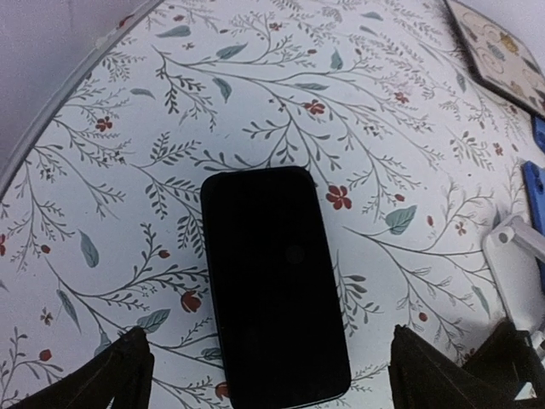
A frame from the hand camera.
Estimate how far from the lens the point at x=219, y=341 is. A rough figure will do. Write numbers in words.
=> one hundred forty-six millimetres
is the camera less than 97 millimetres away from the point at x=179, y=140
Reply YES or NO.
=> NO
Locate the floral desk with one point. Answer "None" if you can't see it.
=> x=358, y=112
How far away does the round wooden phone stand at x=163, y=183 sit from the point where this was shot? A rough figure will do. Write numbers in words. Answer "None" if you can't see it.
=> None
